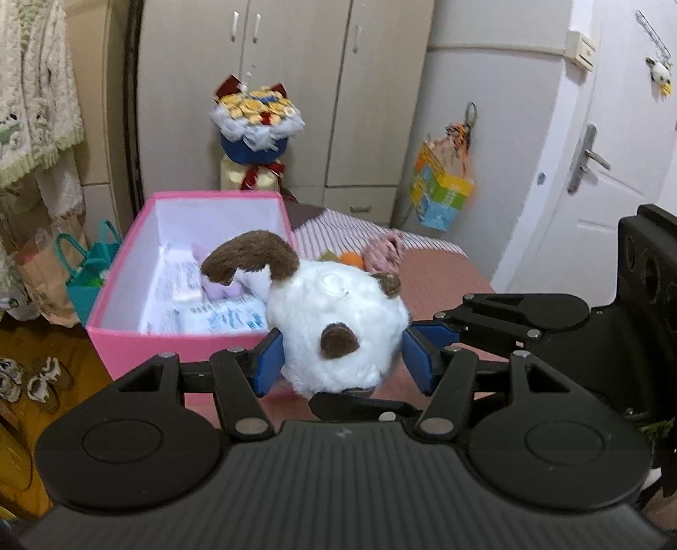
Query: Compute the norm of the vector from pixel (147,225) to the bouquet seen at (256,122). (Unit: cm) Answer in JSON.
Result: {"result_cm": 48.0}
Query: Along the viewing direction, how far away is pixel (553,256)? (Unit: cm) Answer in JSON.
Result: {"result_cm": 88.2}
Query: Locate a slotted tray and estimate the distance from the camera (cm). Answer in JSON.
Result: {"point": null, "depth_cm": null}
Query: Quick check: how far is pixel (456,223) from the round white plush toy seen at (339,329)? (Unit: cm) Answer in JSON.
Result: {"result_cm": 99.3}
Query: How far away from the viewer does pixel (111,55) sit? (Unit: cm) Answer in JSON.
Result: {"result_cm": 72.7}
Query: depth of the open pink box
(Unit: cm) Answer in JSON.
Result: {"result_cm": 30.3}
